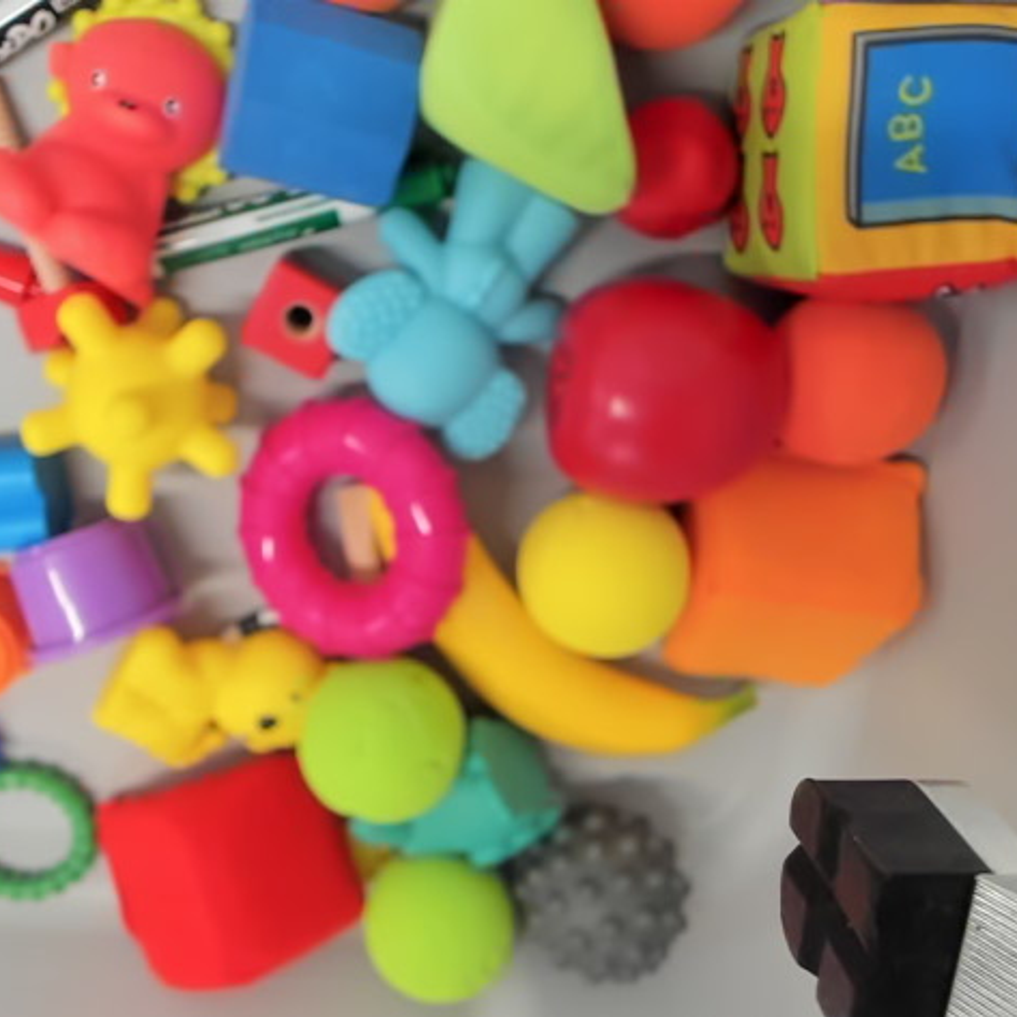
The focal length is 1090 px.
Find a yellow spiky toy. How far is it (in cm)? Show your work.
Location: (138, 396)
Edge pixels: (58, 402), (232, 416)
Span in pixels = √((232 - 58)² + (416 - 402)²) = 175 px
True span ≈ 6.0 cm
Depth = focal length × true span / span in pixels = 1090 × 6.0 / 175 = 37.4 cm
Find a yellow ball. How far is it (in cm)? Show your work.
Location: (603, 575)
Edge pixels: (516, 560), (687, 593)
Span in pixels = √((687 - 516)² + (593 - 560)²) = 174 px
True span ≈ 6.1 cm
Depth = focal length × true span / span in pixels = 1090 × 6.1 / 174 = 38.2 cm
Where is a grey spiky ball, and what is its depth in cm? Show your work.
Location: (605, 893)
Edge pixels: (545, 954), (663, 832)
Span in pixels = √((663 - 545)² + (954 - 832)²) = 170 px
True span ≈ 6.6 cm
Depth = focal length × true span / span in pixels = 1090 × 6.6 / 170 = 42.3 cm
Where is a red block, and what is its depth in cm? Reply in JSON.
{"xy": [228, 871], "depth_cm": 41.0}
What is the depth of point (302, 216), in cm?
37.2
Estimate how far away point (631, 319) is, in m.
0.350
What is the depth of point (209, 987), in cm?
41.5
